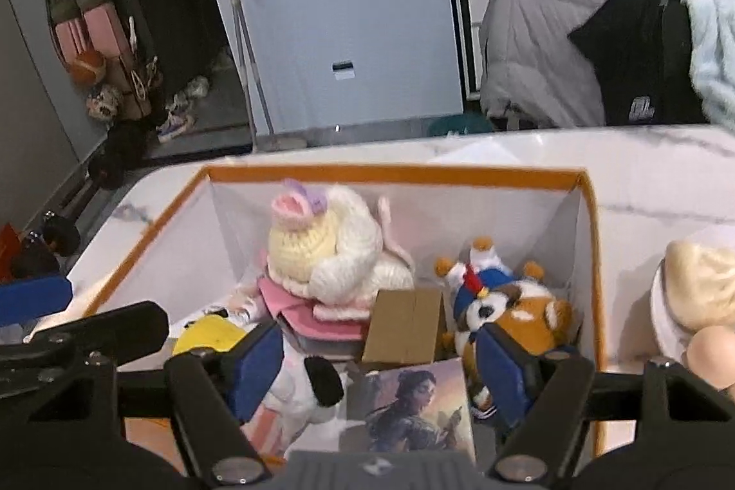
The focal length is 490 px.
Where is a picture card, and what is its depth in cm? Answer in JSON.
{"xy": [409, 407], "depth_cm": 24.6}
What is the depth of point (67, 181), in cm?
215.6
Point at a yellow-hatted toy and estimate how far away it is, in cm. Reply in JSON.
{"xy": [210, 336], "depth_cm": 26.2}
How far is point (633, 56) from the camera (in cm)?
69.3
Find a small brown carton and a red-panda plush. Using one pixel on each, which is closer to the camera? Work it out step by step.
Small brown carton: at (406, 323), depth ≈ 29.4 cm
Red-panda plush: at (525, 307), depth ≈ 26.1 cm
Compare the depths: 26.1 < 29.4
Answer: red-panda plush
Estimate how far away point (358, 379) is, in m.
0.308
